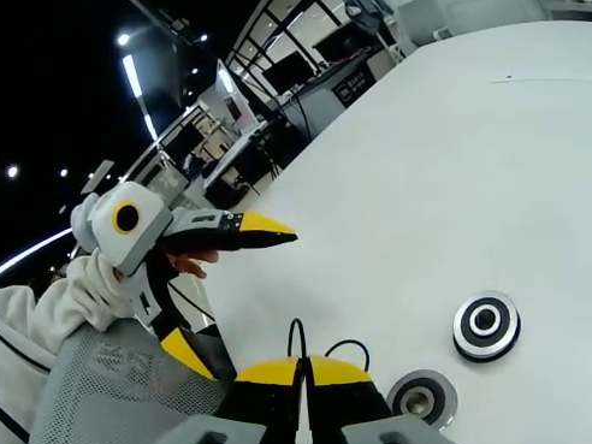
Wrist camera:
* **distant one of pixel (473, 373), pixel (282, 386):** pixel (473, 373)
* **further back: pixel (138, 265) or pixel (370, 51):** pixel (370, 51)
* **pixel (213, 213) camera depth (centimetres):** 23.0
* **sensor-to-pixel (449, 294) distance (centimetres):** 15.5
